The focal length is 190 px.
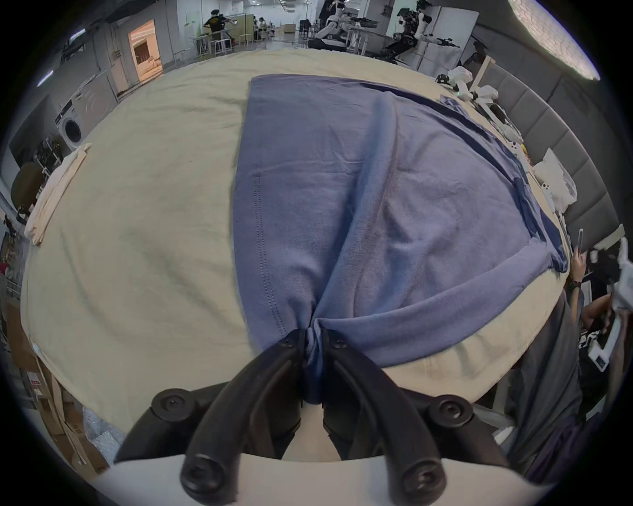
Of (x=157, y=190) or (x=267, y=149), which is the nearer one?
(x=157, y=190)

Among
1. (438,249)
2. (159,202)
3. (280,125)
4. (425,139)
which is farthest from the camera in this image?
(425,139)

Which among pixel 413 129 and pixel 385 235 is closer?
pixel 385 235

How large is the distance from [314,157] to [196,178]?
122 mm

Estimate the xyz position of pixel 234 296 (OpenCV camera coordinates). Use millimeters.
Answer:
(-65, 34, 136)

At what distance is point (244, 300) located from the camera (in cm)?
13.6

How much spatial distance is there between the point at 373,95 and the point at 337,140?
0.603 feet

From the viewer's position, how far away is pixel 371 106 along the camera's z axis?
238 millimetres

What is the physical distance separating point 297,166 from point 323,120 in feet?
0.316

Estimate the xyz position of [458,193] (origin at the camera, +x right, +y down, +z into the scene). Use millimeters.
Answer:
(194, -83, 200)

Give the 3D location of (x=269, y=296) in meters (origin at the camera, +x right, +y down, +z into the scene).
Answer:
(-0.036, 0.032, 0.136)

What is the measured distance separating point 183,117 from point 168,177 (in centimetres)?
13.7

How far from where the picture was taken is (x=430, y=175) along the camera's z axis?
0.665 feet

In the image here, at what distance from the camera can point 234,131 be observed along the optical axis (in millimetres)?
169

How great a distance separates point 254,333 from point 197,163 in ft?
0.546

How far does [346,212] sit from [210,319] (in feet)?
0.491

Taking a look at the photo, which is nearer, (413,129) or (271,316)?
(271,316)

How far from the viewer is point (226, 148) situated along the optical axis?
0.520 ft

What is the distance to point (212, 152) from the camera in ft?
0.502

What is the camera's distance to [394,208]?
18.0 centimetres

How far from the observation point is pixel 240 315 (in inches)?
5.20

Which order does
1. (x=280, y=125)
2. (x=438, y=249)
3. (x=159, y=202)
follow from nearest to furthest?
(x=159, y=202) < (x=438, y=249) < (x=280, y=125)

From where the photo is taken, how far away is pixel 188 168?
0.143 m
